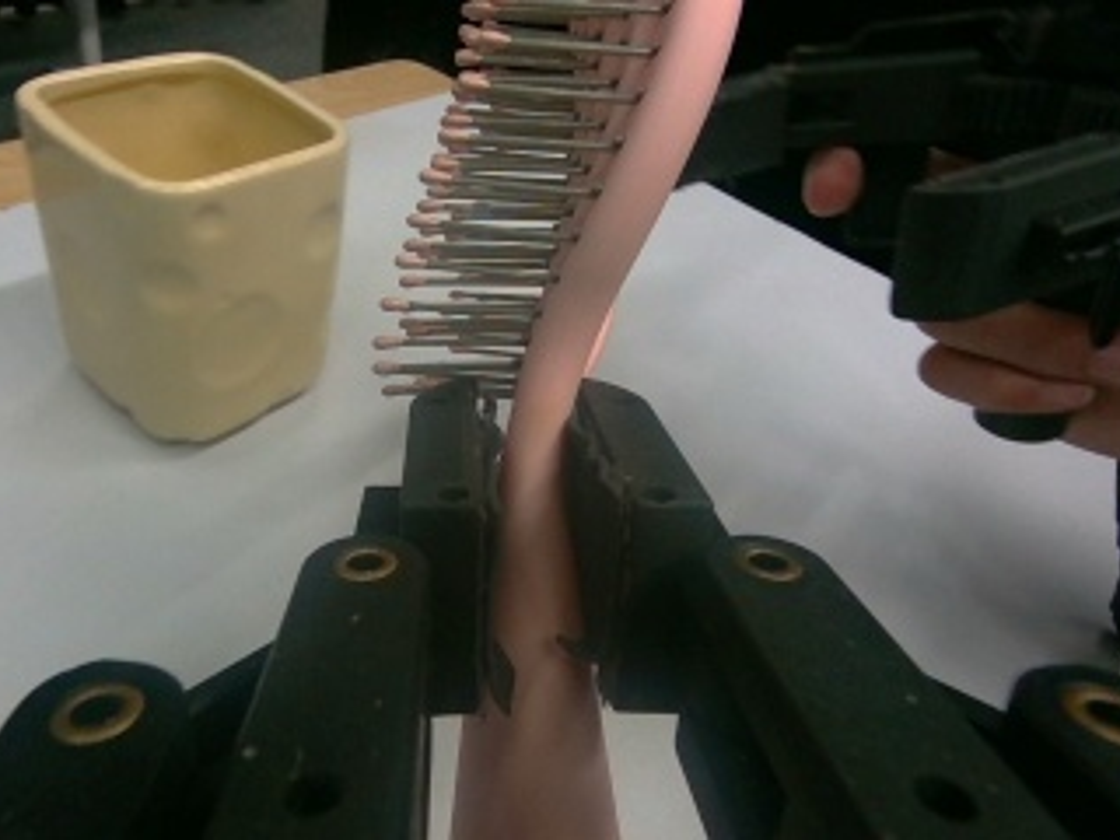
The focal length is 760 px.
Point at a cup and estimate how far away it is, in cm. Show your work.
Pixel: (187, 155)
Edge pixels: (168, 58), (241, 425)
Apparent span = sqrt((241 - 168)**2 + (425 - 58)**2) = 374 px
Physical span ~ 13.3 cm
Distance = focal length * physical span / apparent span = 760 * 13.3 / 374 = 27.0 cm
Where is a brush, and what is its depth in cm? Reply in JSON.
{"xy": [589, 78], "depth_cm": 8.8}
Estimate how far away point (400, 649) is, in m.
0.060
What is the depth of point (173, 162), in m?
0.288
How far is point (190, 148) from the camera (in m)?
0.289
